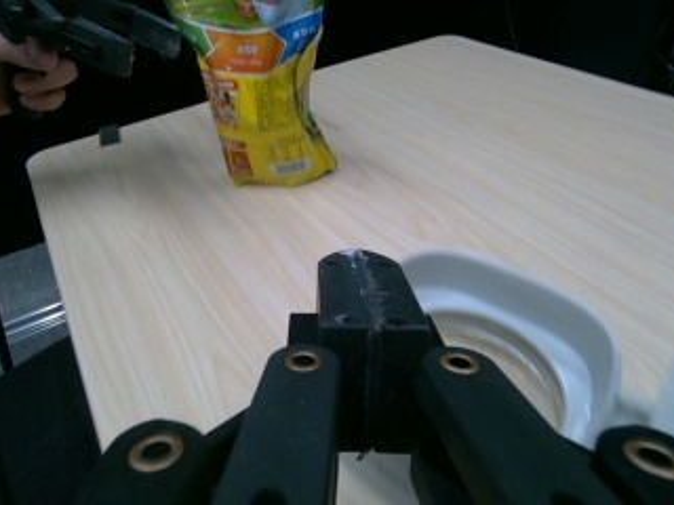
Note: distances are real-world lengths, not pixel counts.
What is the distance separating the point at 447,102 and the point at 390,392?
0.485 m

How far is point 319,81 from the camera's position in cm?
57.7

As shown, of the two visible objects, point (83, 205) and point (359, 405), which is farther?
point (83, 205)

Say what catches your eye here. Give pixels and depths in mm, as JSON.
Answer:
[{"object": "white flip lid", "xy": [538, 352], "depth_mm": 258}]

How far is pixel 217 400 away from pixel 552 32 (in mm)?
1542

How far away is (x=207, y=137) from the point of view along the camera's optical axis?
1.542 ft

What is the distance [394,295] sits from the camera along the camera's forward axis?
9.1 centimetres

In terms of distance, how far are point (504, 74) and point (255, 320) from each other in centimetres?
45.8

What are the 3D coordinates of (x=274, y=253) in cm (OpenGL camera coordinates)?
(-4.5, -0.1, -32.6)

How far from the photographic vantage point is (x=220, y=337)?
27.0 centimetres

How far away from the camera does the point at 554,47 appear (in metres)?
1.414

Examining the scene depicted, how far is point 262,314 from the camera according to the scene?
0.282 meters

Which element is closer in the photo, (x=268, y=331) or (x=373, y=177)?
(x=268, y=331)

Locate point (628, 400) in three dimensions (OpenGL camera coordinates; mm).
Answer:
(143, -73, -232)

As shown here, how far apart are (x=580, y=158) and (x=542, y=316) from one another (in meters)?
0.199

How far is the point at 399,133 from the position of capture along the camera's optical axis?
46.0cm

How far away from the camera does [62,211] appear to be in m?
0.379

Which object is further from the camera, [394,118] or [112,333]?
[394,118]
